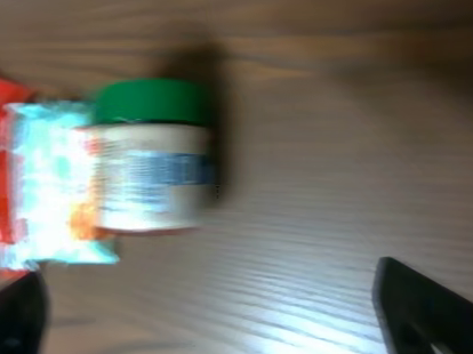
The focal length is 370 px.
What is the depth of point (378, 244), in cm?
19.7
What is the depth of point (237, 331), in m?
0.238
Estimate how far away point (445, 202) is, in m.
0.183
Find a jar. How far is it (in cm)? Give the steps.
Location: (151, 111)
Endpoints: (150, 78), (156, 232)
Size in the image = √((156 − 150)² + (232 − 78)²) = 154 px
Physical size ≈ 8.3 cm
Depth = focal length × physical size / size in the image = 370 × 8.3 / 154 = 19.9 cm
